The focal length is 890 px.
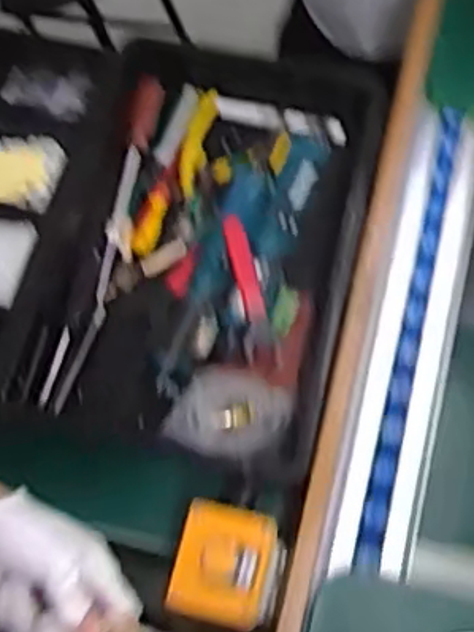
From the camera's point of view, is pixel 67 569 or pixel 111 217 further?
pixel 111 217

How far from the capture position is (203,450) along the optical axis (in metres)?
0.762

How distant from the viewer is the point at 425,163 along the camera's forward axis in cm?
86.9

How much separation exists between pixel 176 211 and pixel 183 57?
0.581 ft

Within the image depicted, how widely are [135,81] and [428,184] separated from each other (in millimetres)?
346

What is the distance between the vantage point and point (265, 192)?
0.910m

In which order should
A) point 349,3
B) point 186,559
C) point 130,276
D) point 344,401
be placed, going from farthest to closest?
point 349,3
point 130,276
point 344,401
point 186,559

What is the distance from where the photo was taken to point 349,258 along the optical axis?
0.871 m

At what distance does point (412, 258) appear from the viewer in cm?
84.5

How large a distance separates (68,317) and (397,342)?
32.0 centimetres

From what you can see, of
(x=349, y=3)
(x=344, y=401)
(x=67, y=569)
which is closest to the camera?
(x=67, y=569)

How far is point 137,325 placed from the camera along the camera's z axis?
2.863 ft

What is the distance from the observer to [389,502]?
75.6cm

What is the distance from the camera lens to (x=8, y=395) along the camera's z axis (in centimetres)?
80.1

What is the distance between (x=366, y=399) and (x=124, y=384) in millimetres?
230

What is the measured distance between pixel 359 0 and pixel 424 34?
0.962 ft

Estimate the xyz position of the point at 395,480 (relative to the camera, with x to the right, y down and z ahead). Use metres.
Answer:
(0.136, 0.141, 0.762)

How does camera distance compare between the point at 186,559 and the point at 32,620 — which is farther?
the point at 186,559

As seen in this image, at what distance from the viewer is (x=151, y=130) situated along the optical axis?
965 millimetres

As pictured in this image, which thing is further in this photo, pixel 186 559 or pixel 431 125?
pixel 431 125

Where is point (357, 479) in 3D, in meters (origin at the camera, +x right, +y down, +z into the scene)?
(0.104, 0.139, 0.763)

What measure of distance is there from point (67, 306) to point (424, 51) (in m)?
0.439

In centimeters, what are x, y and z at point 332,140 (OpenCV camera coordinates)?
(10.4, -19.2, 95.3)
